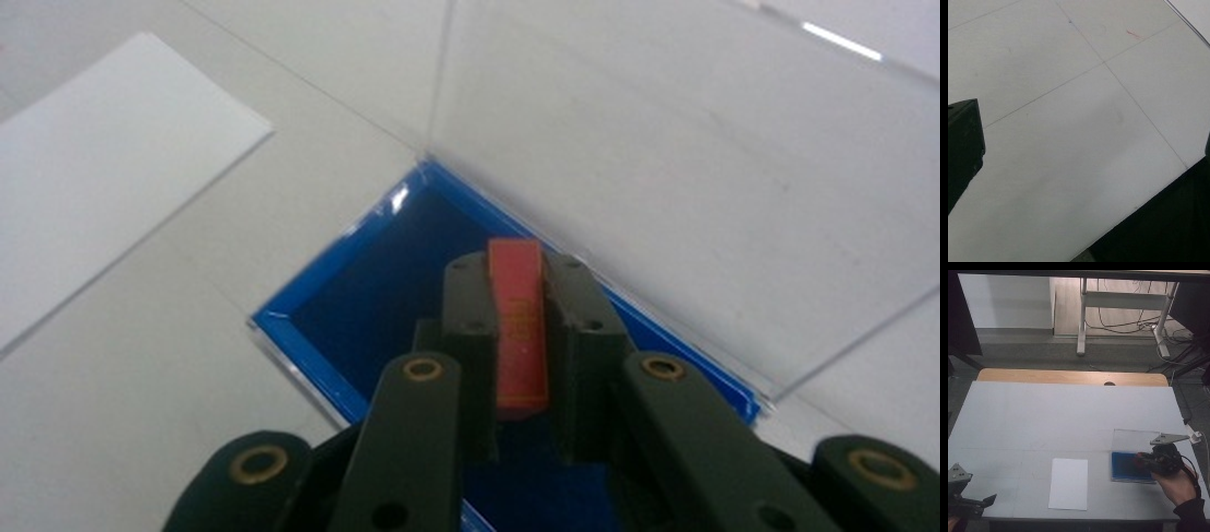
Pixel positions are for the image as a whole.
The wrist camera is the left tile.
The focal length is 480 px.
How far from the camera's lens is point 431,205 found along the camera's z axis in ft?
0.557

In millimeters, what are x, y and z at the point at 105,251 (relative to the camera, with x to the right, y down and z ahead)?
(-144, -5, 190)

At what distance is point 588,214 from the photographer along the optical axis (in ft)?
0.596

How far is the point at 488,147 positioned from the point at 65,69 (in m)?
0.217

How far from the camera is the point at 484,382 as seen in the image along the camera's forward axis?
7.9 cm

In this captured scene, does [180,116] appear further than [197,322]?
Yes

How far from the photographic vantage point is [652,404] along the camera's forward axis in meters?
0.063

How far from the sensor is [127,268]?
18.6 centimetres

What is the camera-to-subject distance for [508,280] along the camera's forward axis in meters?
0.102

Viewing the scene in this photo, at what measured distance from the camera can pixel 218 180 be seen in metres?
0.201

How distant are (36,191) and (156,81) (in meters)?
0.071

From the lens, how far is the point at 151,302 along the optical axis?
17.9cm

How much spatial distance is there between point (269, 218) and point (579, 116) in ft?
0.437

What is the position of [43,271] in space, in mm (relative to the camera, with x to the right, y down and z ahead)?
(-167, 2, 188)

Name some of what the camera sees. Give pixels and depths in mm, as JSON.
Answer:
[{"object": "thin red block", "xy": [517, 355], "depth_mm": 92}, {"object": "shallow blue-lined box", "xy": [366, 293], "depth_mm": 157}]

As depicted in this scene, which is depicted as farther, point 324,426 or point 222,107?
point 222,107

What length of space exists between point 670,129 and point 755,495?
0.174m

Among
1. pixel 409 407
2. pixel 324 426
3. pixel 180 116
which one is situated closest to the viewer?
pixel 409 407
